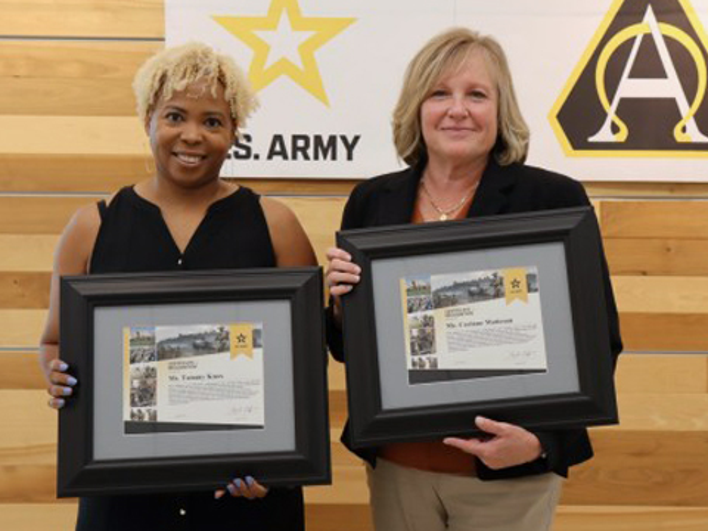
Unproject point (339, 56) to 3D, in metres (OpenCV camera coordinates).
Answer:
(-0.04, -0.65, 2.64)

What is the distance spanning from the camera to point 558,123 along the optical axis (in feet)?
8.66

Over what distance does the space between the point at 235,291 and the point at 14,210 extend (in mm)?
1482

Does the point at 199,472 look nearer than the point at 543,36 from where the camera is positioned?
Yes

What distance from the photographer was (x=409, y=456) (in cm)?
167

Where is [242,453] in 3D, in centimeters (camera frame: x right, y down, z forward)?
(-20, 35, 157)

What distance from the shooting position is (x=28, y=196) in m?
2.76

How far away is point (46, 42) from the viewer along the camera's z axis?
2741 mm

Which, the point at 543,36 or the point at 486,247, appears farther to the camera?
the point at 543,36

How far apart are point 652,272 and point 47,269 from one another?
1.95 metres

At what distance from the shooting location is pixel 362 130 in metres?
2.65

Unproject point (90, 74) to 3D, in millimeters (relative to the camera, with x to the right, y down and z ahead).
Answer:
(-841, -611, 2739)

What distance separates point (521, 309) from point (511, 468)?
31 centimetres

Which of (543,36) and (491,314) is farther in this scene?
(543,36)

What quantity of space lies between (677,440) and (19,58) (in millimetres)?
2443

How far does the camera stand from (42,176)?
108 inches

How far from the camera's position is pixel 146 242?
1713 millimetres

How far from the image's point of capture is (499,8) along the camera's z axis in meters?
2.62

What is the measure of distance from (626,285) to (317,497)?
122 centimetres

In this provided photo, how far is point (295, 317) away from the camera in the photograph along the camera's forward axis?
1.60 metres

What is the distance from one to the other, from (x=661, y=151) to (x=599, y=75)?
1.00ft
